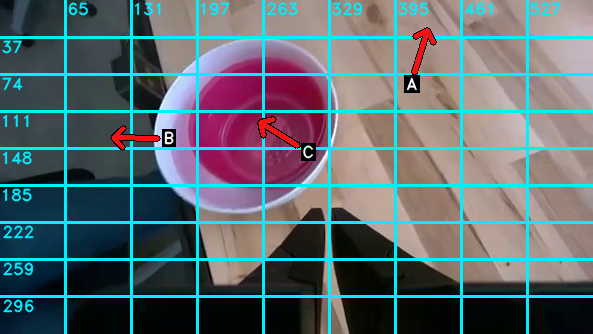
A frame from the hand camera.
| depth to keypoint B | 57 inches. |
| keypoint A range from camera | 12 inches. |
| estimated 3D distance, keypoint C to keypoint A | 8 inches. |
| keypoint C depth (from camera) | 12 inches. |
